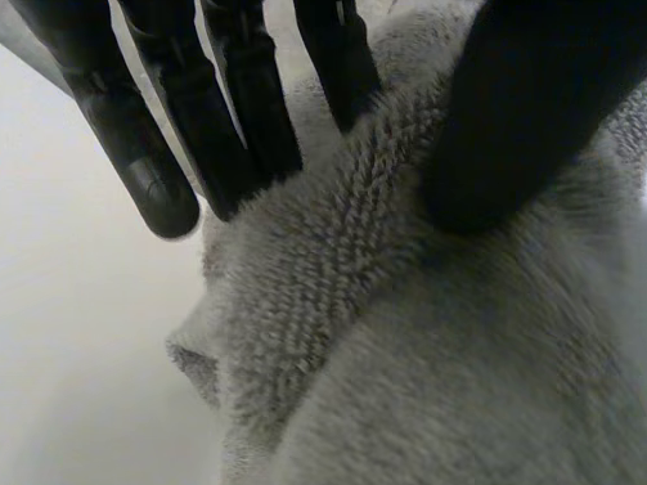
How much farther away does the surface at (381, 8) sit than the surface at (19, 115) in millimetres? Depth difference is 94 mm.
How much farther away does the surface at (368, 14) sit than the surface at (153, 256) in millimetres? Depth difference is 124 mm.
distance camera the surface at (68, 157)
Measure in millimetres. It's 350 mm away.
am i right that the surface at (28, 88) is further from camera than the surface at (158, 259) yes
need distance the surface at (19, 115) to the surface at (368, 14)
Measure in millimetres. Roughly 296 mm in a straight line.
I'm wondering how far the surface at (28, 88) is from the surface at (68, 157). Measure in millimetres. ~92 mm
